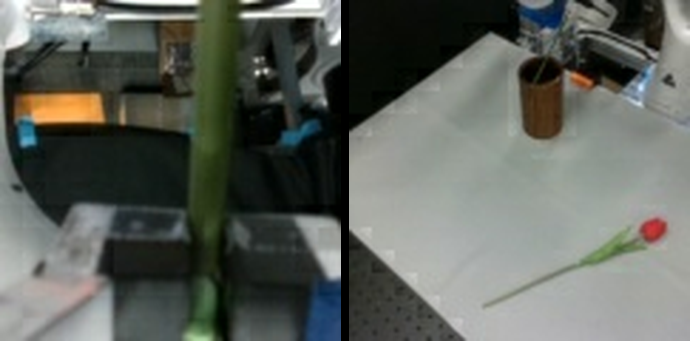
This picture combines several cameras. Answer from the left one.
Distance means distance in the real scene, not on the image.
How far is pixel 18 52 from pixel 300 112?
1.077 m

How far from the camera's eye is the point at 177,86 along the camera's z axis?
1.613 meters

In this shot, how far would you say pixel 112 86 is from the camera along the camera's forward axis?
84.46 inches

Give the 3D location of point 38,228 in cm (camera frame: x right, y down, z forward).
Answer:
(-8.9, 2.7, 26.4)

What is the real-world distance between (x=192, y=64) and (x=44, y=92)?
0.963 metres

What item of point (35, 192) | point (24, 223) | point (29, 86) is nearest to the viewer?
point (24, 223)

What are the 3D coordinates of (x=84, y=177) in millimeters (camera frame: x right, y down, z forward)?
(-233, -15, 999)

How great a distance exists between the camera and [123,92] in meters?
2.194

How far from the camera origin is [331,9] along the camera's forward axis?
0.467 meters

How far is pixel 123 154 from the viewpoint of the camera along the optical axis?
1.026 meters

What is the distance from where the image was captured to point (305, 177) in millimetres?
1071

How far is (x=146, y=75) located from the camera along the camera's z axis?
6.850 feet

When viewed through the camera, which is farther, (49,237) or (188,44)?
(188,44)

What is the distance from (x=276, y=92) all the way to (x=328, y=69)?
0.299 meters

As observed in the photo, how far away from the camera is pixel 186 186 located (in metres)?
1.015

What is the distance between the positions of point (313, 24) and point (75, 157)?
0.927 m

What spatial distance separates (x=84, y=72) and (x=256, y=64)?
0.808 m

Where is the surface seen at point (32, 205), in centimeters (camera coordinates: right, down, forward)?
(-9.8, 1.4, 28.0)

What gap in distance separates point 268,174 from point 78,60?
1.241 meters

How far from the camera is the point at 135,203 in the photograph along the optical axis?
99.0 cm

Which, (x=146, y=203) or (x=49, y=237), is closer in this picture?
(x=49, y=237)

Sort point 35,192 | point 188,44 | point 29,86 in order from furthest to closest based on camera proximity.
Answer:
point 29,86
point 188,44
point 35,192

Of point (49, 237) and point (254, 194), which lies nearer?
point (49, 237)
